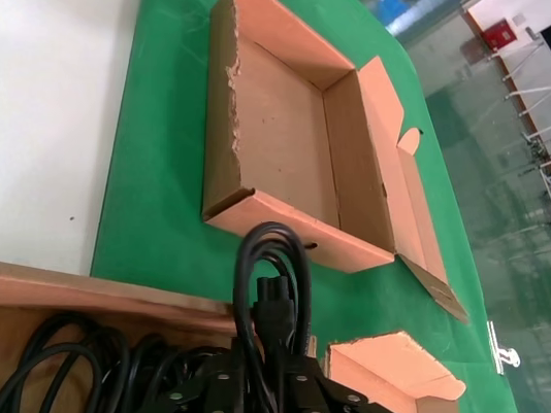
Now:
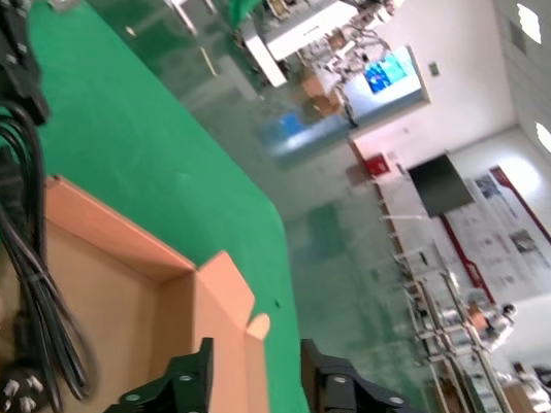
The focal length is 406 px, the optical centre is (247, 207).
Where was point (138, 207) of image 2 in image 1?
hidden
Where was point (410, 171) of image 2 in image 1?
[544, 33]
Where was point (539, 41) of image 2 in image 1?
out of view
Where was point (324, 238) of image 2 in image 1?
[442, 122]
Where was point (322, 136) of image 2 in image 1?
[430, 11]
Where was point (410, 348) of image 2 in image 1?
[548, 233]
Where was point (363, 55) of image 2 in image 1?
out of view
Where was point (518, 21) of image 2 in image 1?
out of view
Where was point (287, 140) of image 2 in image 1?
[390, 25]
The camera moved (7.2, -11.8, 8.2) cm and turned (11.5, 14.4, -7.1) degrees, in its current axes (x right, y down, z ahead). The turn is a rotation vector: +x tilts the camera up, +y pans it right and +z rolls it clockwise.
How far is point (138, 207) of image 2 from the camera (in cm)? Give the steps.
In image 1: hidden, so can't triangulate
Depth ≈ 47.2 cm
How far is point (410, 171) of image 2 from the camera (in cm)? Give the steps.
In image 1: (544, 33)
Lens distortion: small
Corrected for the turn = (544, 33) rotated by (-11.5, -14.4, 7.1) degrees = (410, 164)
Shift in y = 164 − 171 = -7 px, too small to triangulate
Depth ≈ 601.0 cm
